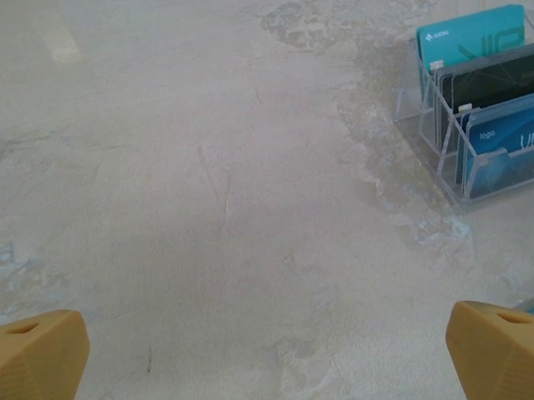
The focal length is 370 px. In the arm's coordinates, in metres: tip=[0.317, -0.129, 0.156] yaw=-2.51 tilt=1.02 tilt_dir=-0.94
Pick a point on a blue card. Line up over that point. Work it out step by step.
Blue card: pixel (516, 135)
Spot straight below the gripper: (261, 375)
Gap right in the image ≈ 0.176 m
Gap up in the image ≈ 0.145 m
Image right, in the arm's axes = (cos(yaw), sin(yaw)) = (cos(-2.51), sin(-2.51)) = (-0.807, -0.590)
Image up, in the arm's axes = (-sin(yaw), cos(yaw)) = (0.590, -0.807)
Move = gap right * image right + gap up * image up = 0.176 * (-0.807, -0.590) + 0.145 * (0.590, -0.807) = (-0.056, -0.221) m
Target = tip + move = (0.317, -0.129) + (-0.056, -0.221) = (0.261, -0.350) m
Length of the move = sqrt((-0.056)^2 + (-0.221)^2) = 0.228 m
Lined up to begin with (within 0.02 m)? 0.228 >= 0.02, so no
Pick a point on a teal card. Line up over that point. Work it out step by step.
Teal card: pixel (474, 36)
Spot straight below the gripper: (261, 375)
Gap right in the image ≈ 0.157 m
Gap up in the image ≈ 0.218 m
Image right, in the arm's axes = (cos(yaw), sin(yaw)) = (cos(-2.51), sin(-2.51)) = (-0.807, -0.590)
Image up, in the arm's axes = (-sin(yaw), cos(yaw)) = (0.590, -0.807)
Move = gap right * image right + gap up * image up = 0.157 * (-0.807, -0.590) + 0.218 * (0.590, -0.807) = (0.002, -0.269) m
Target = tip + move = (0.317, -0.129) + (0.002, -0.269) = (0.319, -0.398) m
Length of the move = sqrt(0.002^2 + (-0.269)^2) = 0.269 m
Lined up to begin with (within 0.02 m)? 0.269 >= 0.02, so no
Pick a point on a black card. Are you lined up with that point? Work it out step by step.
Black card: pixel (497, 73)
Spot straight below the gripper: (261, 375)
Gap right in the image ≈ 0.165 m
Gap up in the image ≈ 0.184 m
Image right, in the arm's axes = (cos(yaw), sin(yaw)) = (cos(-2.51), sin(-2.51)) = (-0.807, -0.590)
Image up, in the arm's axes = (-sin(yaw), cos(yaw)) = (0.590, -0.807)
Move = gap right * image right + gap up * image up = 0.165 * (-0.807, -0.590) + 0.184 * (0.590, -0.807) = (-0.025, -0.246) m
Target = tip + move = (0.317, -0.129) + (-0.025, -0.246) = (0.292, -0.375) m
Length of the move = sqrt((-0.025)^2 + (-0.246)^2) = 0.247 m
Lined up (within 0.02 m)? 0.247 >= 0.02, so no
